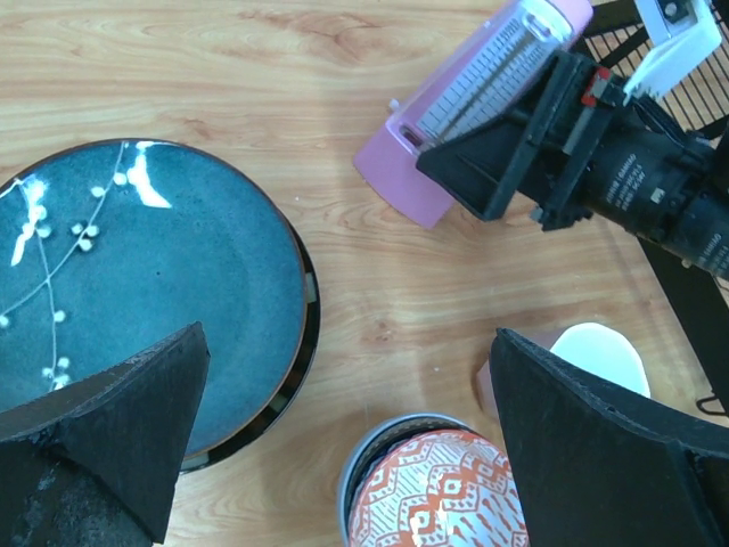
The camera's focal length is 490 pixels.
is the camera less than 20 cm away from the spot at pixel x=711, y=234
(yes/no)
No

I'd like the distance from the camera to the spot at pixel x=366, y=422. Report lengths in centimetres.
38.6 cm

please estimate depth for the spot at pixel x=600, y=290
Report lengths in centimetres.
47.7 cm

